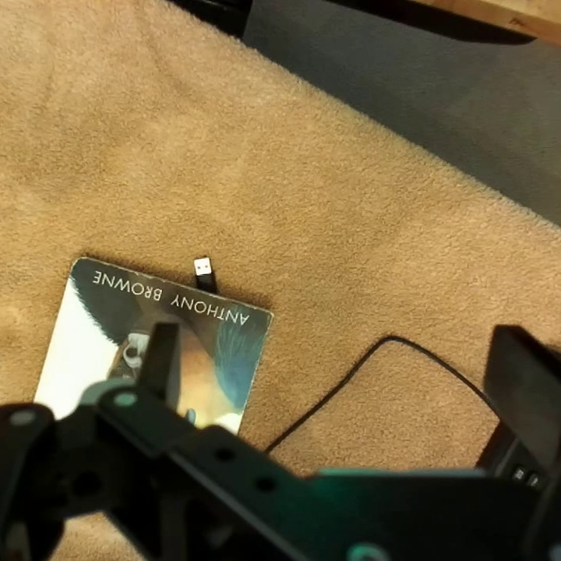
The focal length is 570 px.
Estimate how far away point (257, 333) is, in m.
0.45
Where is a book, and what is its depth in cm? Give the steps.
Pixel: (120, 301)
Edges: (53, 332), (250, 389)
Size in the image = sqrt((250 - 53)**2 + (389 - 332)**2) = 205 px
Actual size ~ 16.1 cm
Depth = focal length * actual size / size in the image = 570 * 16.1 / 205 = 44.8 cm
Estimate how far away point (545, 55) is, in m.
1.23
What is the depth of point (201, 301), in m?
0.45
